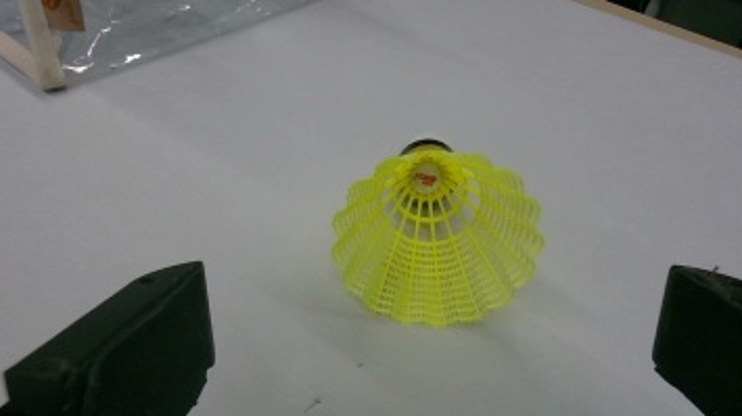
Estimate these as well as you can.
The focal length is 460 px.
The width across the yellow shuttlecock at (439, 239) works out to 6.3 centimeters.
